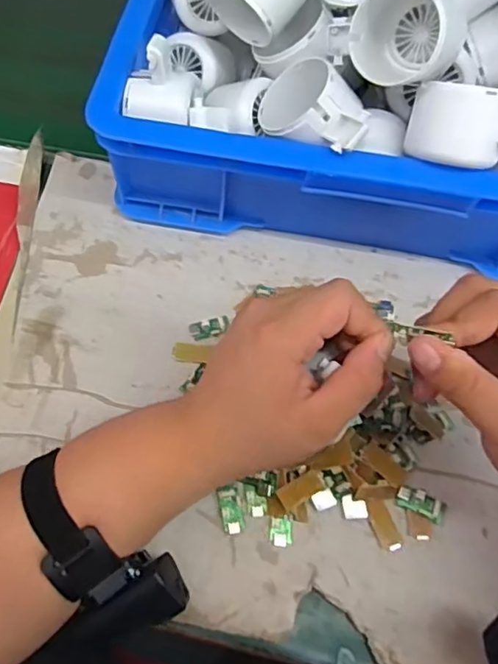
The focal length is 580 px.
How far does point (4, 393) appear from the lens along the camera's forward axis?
42.3cm

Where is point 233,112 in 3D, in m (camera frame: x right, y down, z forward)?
(-0.012, -0.154, 0.398)

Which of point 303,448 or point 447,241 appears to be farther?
point 447,241

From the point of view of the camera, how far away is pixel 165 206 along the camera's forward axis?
1.552 feet

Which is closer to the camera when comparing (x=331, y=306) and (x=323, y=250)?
(x=331, y=306)

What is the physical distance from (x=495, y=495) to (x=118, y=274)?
12.43 inches

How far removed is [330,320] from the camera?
0.30m

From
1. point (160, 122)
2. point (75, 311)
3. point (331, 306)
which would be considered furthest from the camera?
point (75, 311)

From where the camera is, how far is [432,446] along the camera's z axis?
17.12 inches

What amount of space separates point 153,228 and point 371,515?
0.897 ft

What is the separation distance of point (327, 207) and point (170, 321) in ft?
0.53

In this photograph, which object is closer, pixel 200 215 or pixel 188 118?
pixel 188 118

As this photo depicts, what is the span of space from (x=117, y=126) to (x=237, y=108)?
85 mm

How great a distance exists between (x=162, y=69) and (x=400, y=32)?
16.0cm

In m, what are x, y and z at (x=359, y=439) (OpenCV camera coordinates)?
(0.074, 0.073, 0.424)

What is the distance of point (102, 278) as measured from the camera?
18.32 inches

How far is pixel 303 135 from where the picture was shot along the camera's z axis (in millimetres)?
385

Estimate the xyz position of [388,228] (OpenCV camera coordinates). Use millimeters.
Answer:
(113, -87, 493)

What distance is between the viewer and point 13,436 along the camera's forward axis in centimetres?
41.4

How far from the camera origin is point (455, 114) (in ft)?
1.20

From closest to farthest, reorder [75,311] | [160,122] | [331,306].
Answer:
[331,306] → [160,122] → [75,311]

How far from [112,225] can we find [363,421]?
0.25m

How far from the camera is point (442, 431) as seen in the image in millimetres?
437
